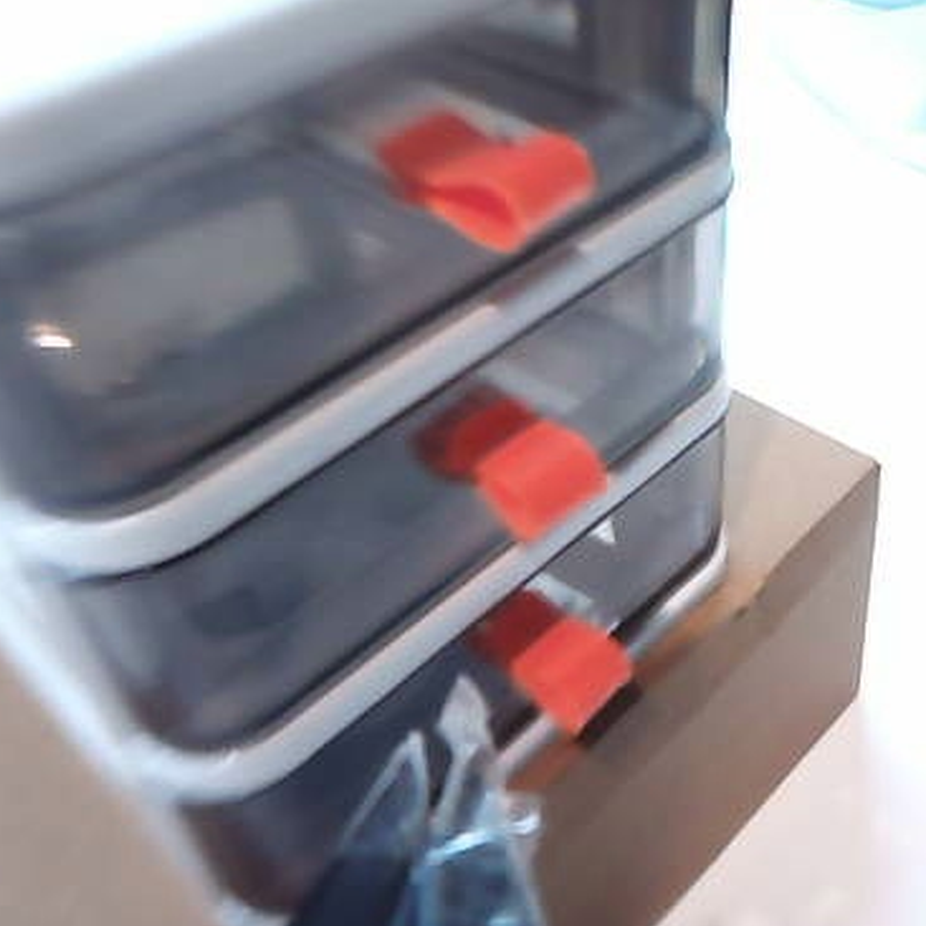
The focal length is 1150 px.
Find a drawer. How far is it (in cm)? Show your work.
Location: (466, 492)
Edges: (111, 671), (720, 362)
Size in pixels = √((720 - 111)² + (671 - 362)²) = 683 px
Real size ≈ 12.1 cm
Distance from the camera = focal length · real size / size in pixels = 1150 · 12.1 / 683 = 20.4 cm
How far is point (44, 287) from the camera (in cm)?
12.7
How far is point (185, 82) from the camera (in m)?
0.120
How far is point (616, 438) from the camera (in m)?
0.210
